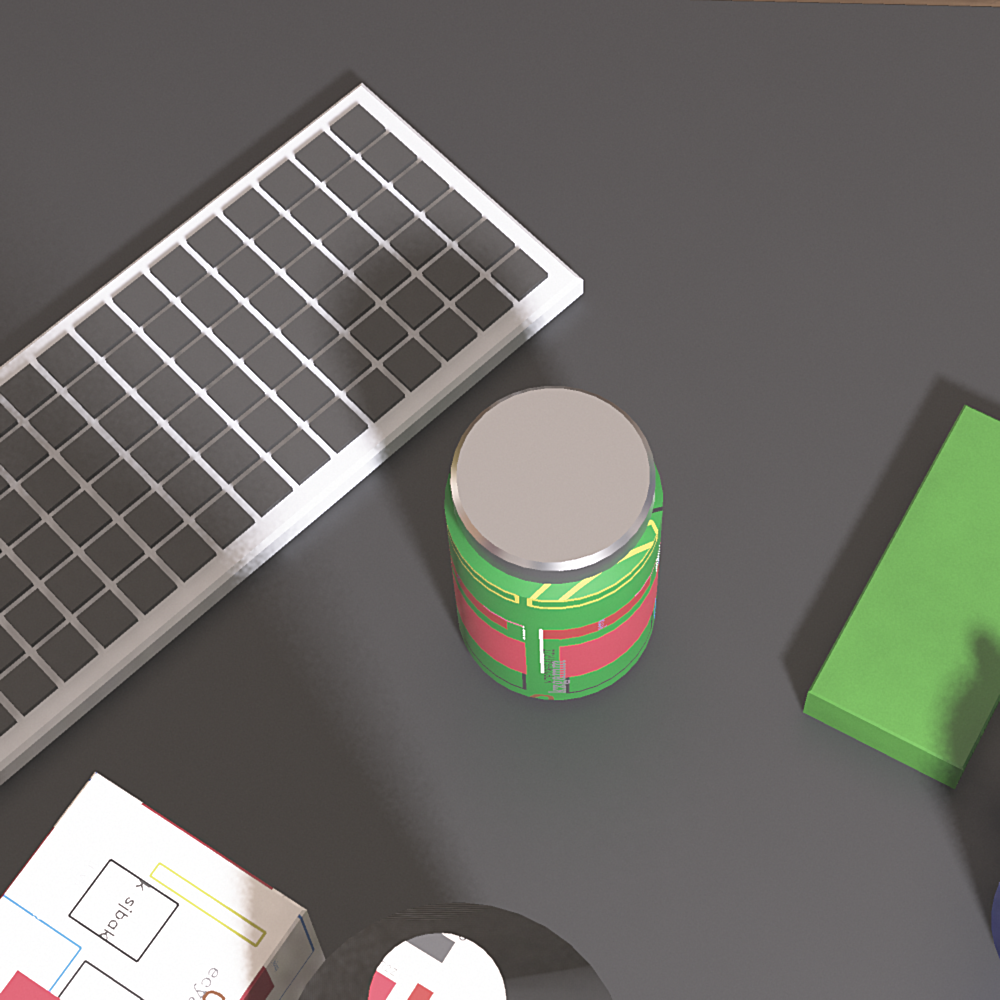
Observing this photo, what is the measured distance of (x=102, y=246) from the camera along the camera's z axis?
978 mm

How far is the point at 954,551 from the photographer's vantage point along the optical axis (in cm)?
88.6

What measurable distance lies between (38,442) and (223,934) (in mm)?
334

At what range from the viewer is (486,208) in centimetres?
96.4

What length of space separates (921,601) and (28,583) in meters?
0.328

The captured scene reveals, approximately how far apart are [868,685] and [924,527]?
2.60 inches

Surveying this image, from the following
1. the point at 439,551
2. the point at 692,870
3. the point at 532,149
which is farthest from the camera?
the point at 532,149

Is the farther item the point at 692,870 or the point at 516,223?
the point at 516,223

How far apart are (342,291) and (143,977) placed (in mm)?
378

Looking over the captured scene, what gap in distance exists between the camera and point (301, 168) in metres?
0.975

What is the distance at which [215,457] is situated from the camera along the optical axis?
918 mm

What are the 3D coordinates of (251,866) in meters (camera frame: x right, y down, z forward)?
(-0.089, 0.131, 0.867)

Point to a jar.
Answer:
(554, 541)

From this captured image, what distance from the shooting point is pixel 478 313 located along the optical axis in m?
0.941

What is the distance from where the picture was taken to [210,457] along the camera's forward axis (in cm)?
91.8

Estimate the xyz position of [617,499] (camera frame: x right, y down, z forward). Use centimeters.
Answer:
(3.8, 0.0, 79.2)

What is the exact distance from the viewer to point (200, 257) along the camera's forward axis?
37.74 inches

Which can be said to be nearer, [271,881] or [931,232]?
[271,881]
